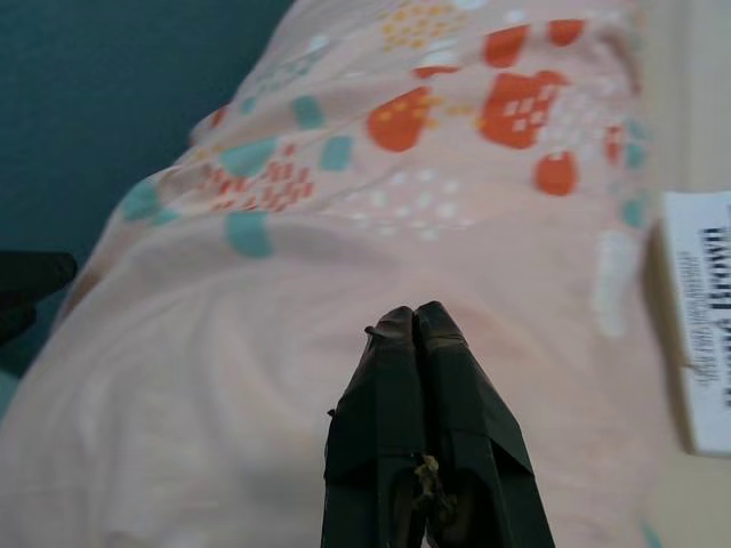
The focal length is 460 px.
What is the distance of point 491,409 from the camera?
2.92 inches

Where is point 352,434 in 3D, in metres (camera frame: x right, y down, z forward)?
(-0.002, 0.024, 0.070)

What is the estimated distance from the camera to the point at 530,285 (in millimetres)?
174

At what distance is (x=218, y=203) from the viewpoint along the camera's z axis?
237mm

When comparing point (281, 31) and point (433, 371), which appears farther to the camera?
point (281, 31)

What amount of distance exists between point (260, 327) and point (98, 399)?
0.081m

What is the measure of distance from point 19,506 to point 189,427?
4.42 inches

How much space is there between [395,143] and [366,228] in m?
0.054

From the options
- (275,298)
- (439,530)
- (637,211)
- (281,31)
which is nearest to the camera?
(439,530)

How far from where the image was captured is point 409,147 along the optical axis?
21.9cm

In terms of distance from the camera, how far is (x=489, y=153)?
0.702ft

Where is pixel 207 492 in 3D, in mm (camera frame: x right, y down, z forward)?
(-50, 70, 147)

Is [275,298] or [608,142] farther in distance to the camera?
[608,142]

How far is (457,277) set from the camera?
0.173 m

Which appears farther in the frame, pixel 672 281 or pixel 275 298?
pixel 672 281

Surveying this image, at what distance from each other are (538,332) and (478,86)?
0.134m

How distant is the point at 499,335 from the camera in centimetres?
16.1

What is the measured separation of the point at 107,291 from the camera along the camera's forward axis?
23.9cm

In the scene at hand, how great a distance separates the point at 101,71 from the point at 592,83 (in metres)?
0.372

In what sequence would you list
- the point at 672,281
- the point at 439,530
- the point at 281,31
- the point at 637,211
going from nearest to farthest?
1. the point at 439,530
2. the point at 637,211
3. the point at 672,281
4. the point at 281,31

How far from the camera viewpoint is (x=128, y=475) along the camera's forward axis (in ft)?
0.533

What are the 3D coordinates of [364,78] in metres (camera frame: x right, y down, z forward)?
(0.000, -0.107, 0.258)

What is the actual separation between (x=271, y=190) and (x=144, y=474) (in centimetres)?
13.2
